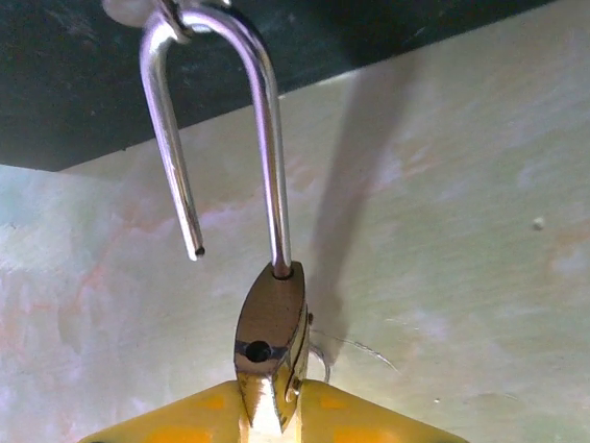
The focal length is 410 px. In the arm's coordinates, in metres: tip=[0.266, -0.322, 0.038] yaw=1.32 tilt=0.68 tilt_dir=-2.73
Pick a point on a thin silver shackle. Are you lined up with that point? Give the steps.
Thin silver shackle: at (175, 21)
Spot straight below the gripper: (307, 357)
Offset right in the picture ≈ 0.002 m
Offset up in the picture ≈ 0.064 m
Picture right, in the arm's axes = (cos(yaw), sin(yaw)) = (cos(1.32), sin(1.32)) = (0.248, 0.969)
Picture up, in the arm's axes = (-sin(yaw), cos(yaw)) = (-0.969, 0.248)
Move = offset right × picture right + offset up × picture up = 0.002 × (0.248, 0.969) + 0.064 × (-0.969, 0.248) = (-0.062, 0.018) m
Target = tip + move = (0.266, -0.322) + (-0.062, 0.018) = (0.204, -0.304) m
Length of the move = √((-0.062)² + 0.018²) = 0.065 m
Lined up (within 0.02 m)? 0.065 ≥ 0.02, so no
